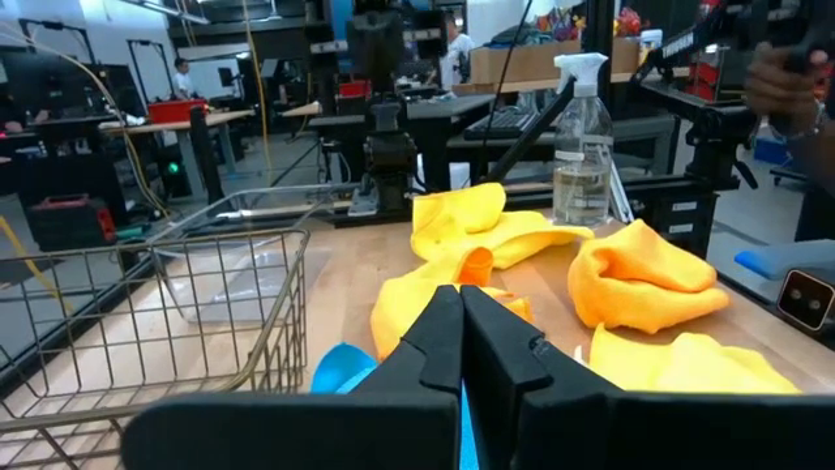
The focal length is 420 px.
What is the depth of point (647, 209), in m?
0.809
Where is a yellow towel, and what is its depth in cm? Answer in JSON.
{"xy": [462, 222], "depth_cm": 64.8}
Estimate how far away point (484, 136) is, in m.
1.118
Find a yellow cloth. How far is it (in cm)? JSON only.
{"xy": [694, 366], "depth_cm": 32.6}
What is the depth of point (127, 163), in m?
4.161
